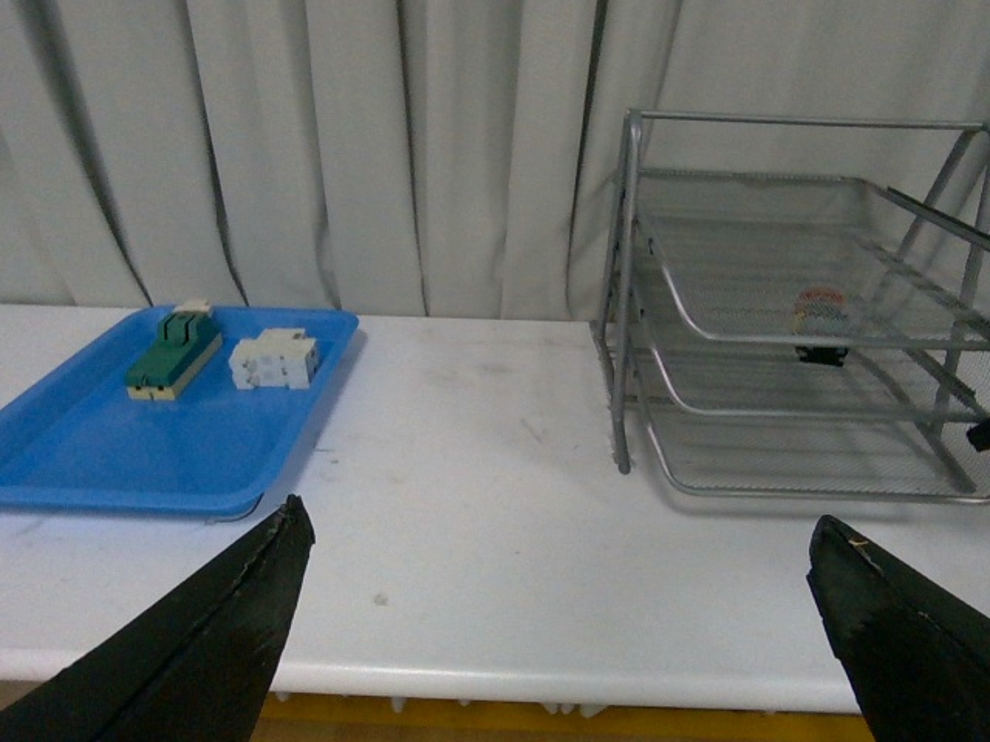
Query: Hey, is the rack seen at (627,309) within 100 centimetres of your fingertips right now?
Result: Yes
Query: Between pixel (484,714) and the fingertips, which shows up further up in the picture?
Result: The fingertips
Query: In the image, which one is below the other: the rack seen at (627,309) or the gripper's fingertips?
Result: The gripper's fingertips
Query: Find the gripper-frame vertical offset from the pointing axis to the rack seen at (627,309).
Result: 14.3 centimetres down
